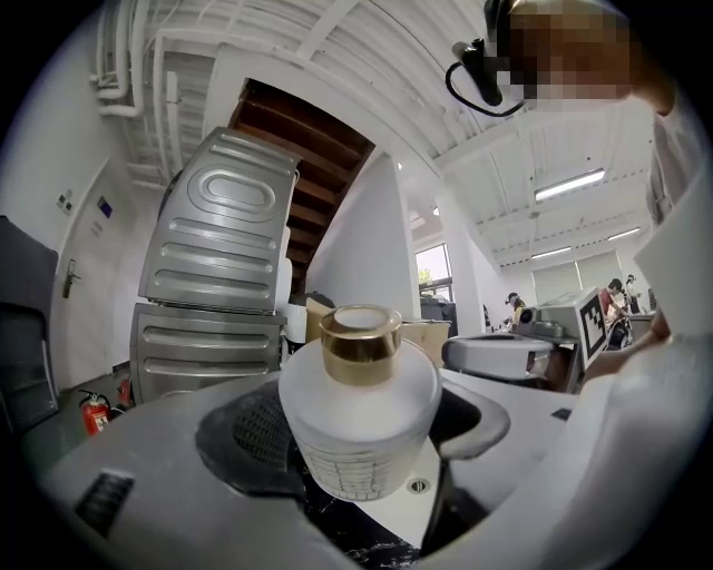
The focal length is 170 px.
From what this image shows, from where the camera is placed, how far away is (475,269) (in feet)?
4.967

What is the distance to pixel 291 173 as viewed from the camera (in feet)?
2.341

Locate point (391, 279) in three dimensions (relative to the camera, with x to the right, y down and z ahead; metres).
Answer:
(0.252, -0.035, 1.229)

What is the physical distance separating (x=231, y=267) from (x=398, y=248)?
1052 mm

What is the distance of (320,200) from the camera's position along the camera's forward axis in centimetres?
168.7

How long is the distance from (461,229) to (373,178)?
43.14 inches

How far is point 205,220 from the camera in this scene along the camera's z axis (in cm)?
45.2

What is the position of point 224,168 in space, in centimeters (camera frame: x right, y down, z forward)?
(-55.0, -48.1, 50.3)

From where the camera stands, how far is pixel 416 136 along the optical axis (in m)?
1.366

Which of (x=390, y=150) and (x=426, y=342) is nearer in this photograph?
(x=426, y=342)

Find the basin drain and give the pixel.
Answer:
(418, 487)

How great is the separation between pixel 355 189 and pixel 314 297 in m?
1.306

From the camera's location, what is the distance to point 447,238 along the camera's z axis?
1.755 m

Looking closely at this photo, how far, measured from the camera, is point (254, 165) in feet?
1.946

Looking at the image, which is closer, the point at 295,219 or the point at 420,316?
the point at 420,316

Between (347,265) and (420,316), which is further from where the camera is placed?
(347,265)

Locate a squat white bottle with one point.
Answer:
[357,429]

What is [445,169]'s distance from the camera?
1604 mm

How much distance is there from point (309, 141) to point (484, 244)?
3.847 metres
